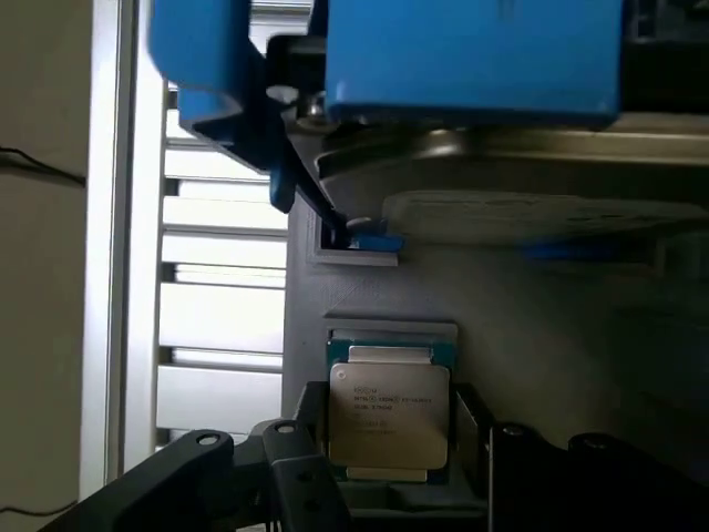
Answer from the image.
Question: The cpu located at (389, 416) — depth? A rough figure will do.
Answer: 14 centimeters.

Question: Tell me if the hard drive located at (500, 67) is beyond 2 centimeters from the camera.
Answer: Yes.

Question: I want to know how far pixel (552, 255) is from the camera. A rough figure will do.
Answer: 17 centimeters.

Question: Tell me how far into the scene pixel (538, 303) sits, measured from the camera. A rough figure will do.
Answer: 19 centimeters.

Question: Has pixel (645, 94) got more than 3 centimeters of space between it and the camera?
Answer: Yes.

